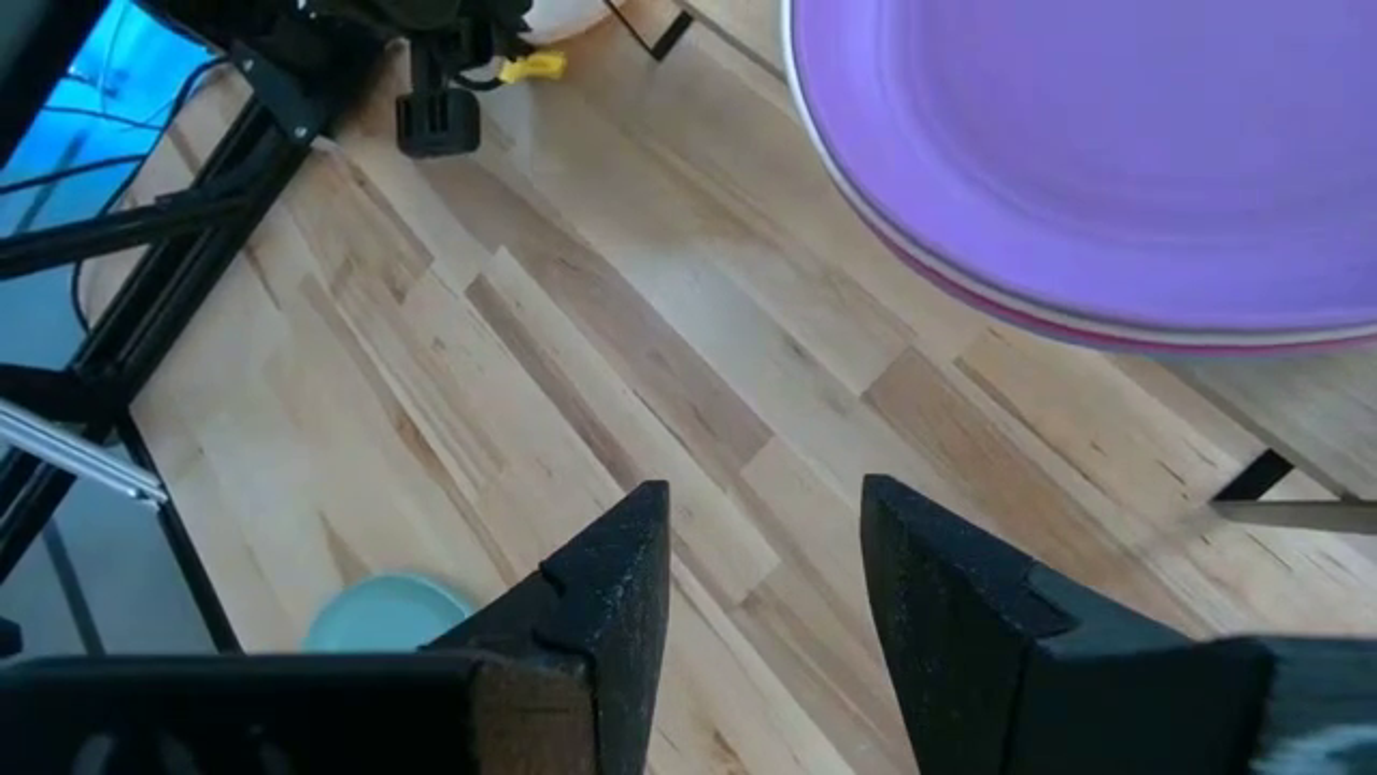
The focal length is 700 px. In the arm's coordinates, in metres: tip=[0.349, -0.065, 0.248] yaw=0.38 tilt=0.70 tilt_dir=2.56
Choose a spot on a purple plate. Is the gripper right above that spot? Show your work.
Purple plate: pixel (1115, 147)
Spot straight below the gripper: (956, 520)
Gap right in the image ~ 0.062 m
Gap up in the image ~ 0.086 m
Image right, in the arm's axes = (cos(yaw), sin(yaw)) = (cos(0.38), sin(0.38)) = (0.929, 0.371)
Image up, in the arm's axes = (-sin(yaw), cos(yaw)) = (-0.371, 0.929)
Move = gap right * image right + gap up * image up = 0.062 * (0.929, 0.371) + 0.086 * (-0.371, 0.929) = (0.026, 0.103) m
New position = tip + move = (0.349, -0.065) + (0.026, 0.103) = (0.375, 0.038) m
Length of the move = sqrt(0.026**2 + 0.103**2) = 0.106 m
Lined up (within 0.02 m)? 0.106 >= 0.02, so no
